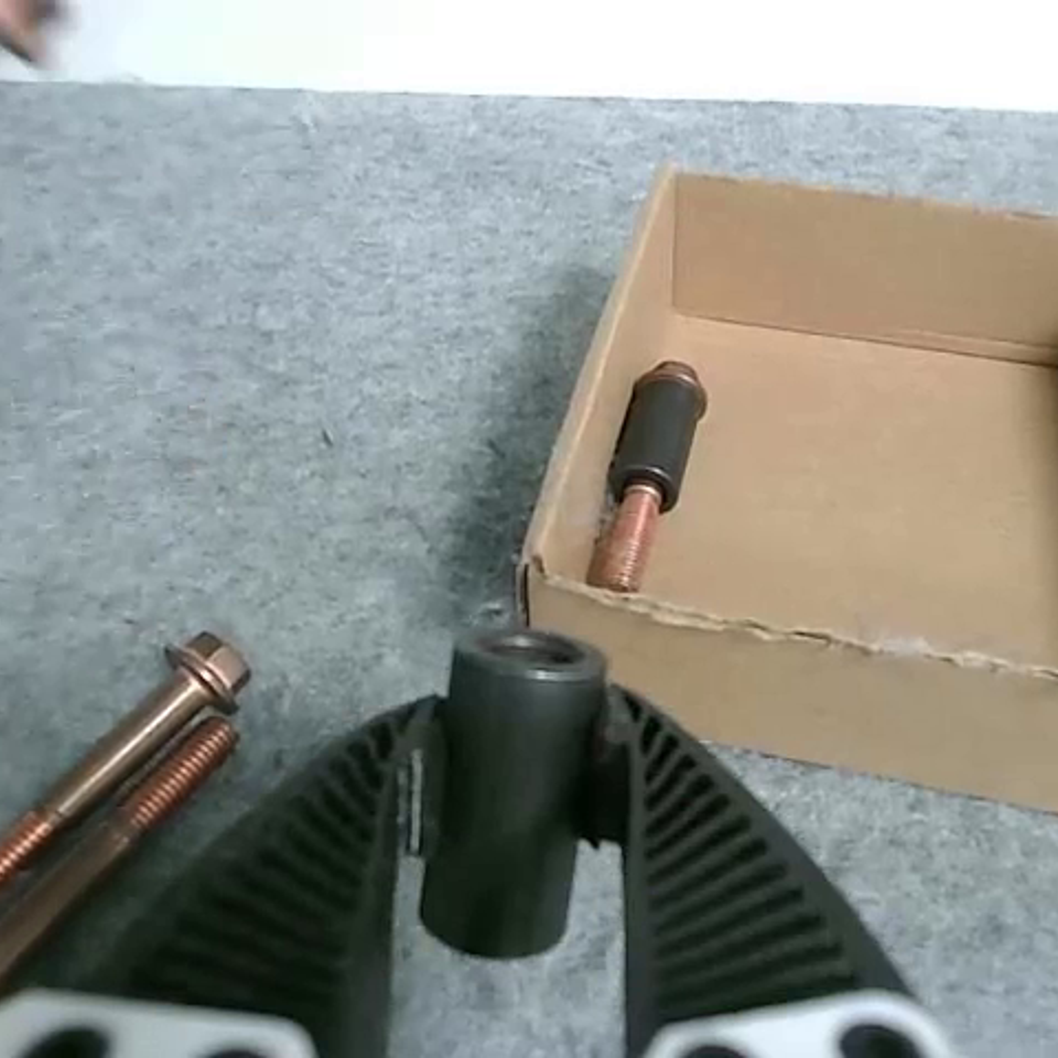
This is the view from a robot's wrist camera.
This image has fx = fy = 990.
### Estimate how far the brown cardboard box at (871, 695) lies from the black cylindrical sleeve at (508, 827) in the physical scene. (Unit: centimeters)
Straight line: 10 centimeters.

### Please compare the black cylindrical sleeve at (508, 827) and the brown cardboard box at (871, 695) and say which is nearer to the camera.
That would be the black cylindrical sleeve.

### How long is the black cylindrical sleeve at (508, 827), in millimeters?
Probably 37 millimeters.

